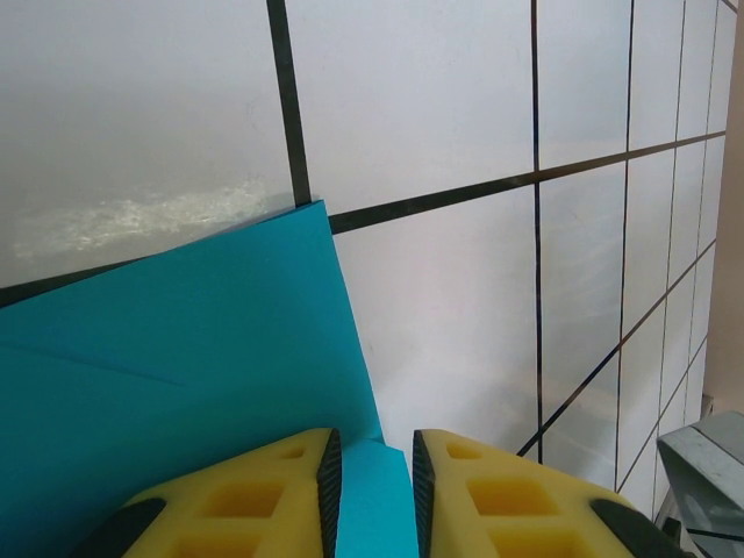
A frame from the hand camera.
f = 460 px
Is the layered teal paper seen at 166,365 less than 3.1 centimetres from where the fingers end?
no
